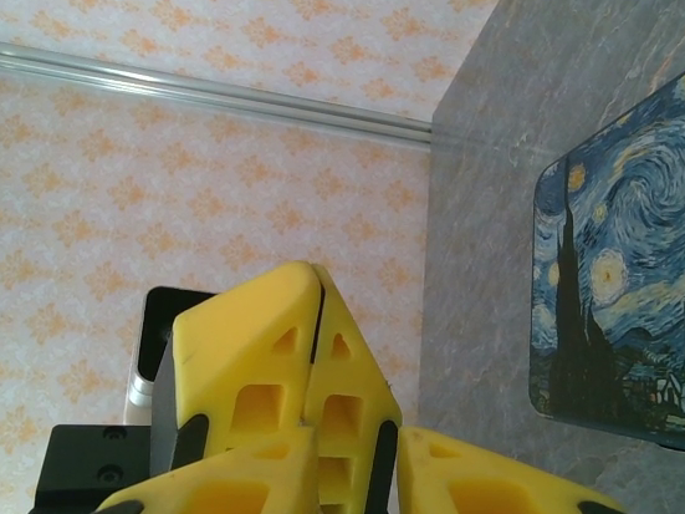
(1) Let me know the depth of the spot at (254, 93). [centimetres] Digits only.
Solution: 81.6
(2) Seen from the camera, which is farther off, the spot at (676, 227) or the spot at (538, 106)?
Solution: spot at (538, 106)
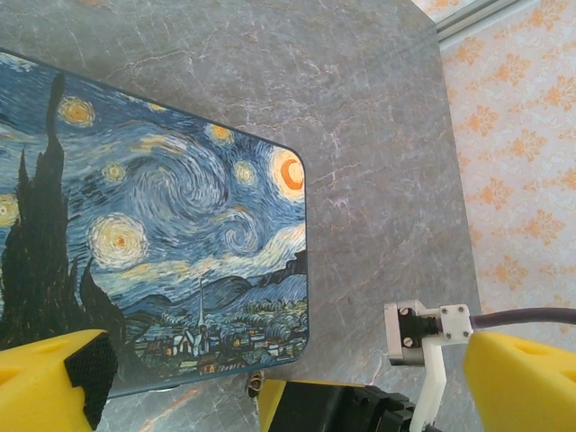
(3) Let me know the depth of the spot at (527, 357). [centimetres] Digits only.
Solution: 7.4
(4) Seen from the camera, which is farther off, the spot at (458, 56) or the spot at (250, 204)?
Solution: spot at (458, 56)
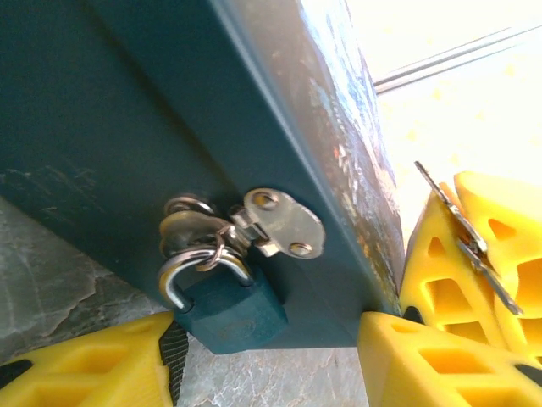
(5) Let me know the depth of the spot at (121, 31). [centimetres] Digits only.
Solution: 4.5
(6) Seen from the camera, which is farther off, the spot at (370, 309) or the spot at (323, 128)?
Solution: spot at (370, 309)
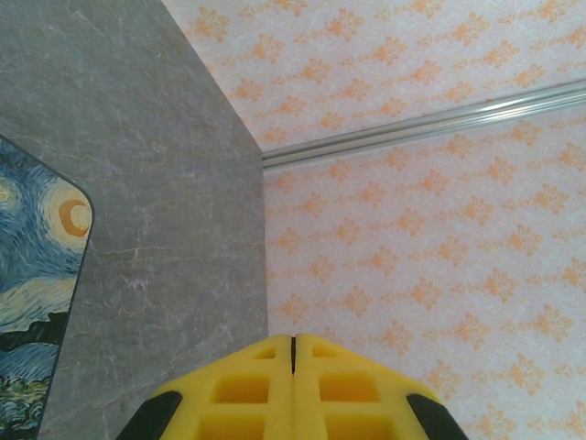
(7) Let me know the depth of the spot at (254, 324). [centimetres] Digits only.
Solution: 58.2
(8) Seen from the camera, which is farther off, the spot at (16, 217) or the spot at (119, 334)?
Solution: spot at (119, 334)
